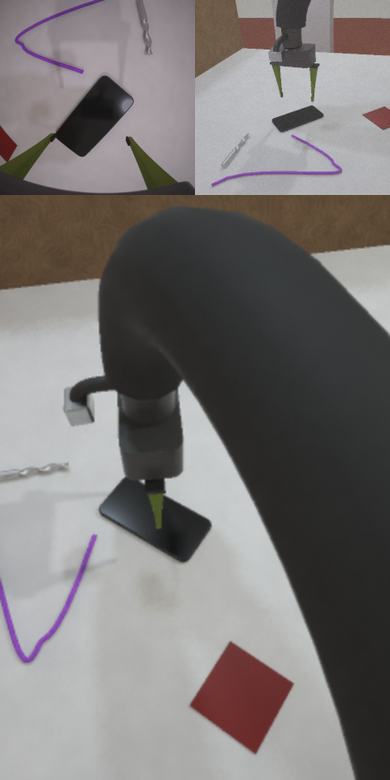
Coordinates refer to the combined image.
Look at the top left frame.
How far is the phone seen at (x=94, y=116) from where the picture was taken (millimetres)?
194
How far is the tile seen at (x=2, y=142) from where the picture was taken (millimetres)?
215
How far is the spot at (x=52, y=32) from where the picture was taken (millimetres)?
193
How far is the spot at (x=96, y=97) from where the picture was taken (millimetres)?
191
